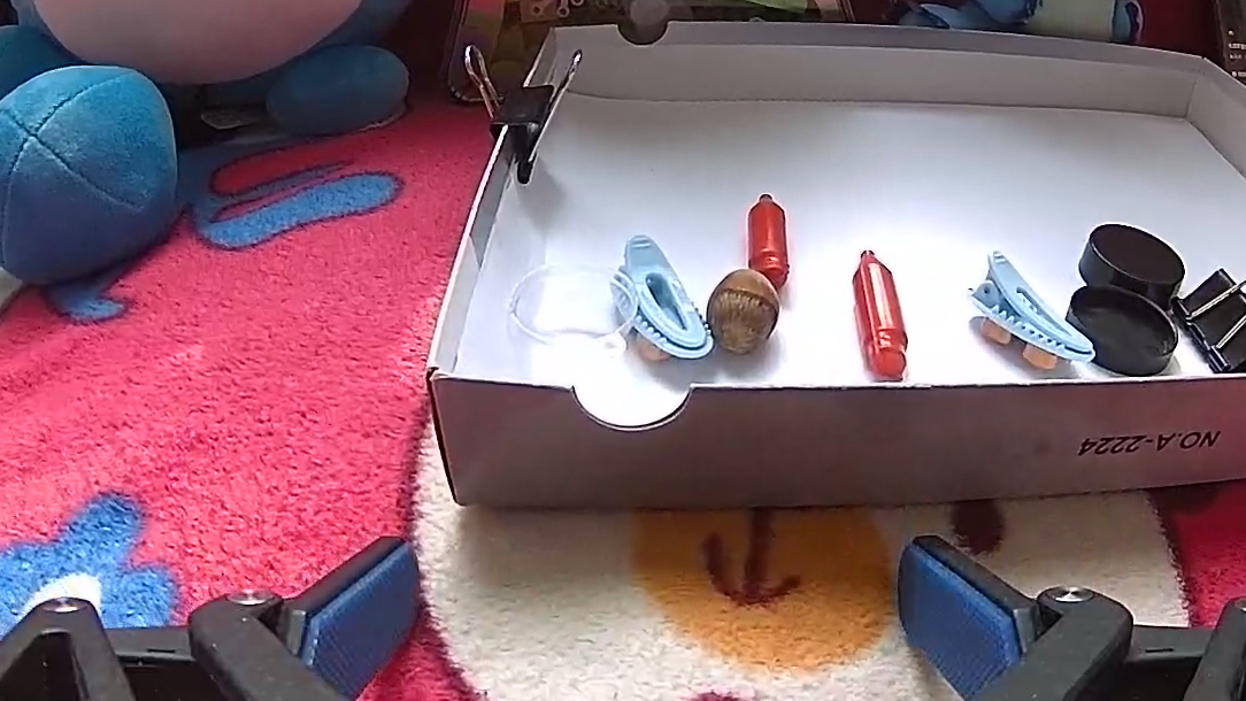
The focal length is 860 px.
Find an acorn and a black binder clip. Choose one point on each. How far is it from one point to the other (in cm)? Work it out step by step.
Acorn: at (741, 309), depth ~ 20.1 cm
Black binder clip: at (518, 113), depth ~ 24.9 cm
Difference in the image plane ~ 8.7 cm
Depth difference = 24.9 - 20.1 = 4.8 cm
Straight-line distance = sqrt(difference in the image plane**2 + depth difference**2) = sqrt(8.7**2 + 4.8**2) = 9.9 cm
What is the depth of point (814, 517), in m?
0.17
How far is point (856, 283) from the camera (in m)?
0.22
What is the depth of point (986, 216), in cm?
26.5
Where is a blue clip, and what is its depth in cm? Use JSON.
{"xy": [671, 320], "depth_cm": 20.7}
